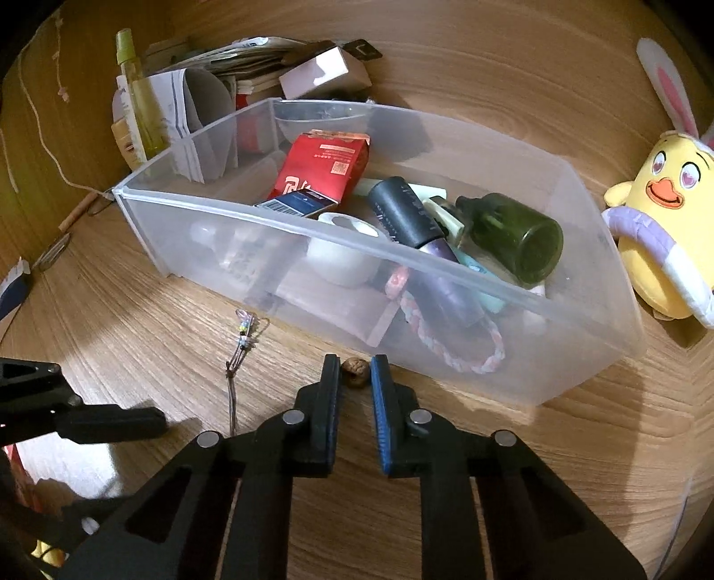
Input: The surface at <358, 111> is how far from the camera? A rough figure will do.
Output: Around 18 centimeters.
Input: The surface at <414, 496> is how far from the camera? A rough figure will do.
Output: Around 9 centimeters.
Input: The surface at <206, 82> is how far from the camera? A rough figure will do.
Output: Around 17 centimeters.
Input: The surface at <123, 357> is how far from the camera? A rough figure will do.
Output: Around 13 centimeters.
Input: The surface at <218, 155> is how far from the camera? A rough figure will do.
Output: Around 17 centimeters.
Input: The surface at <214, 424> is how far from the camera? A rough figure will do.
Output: Around 11 centimeters.
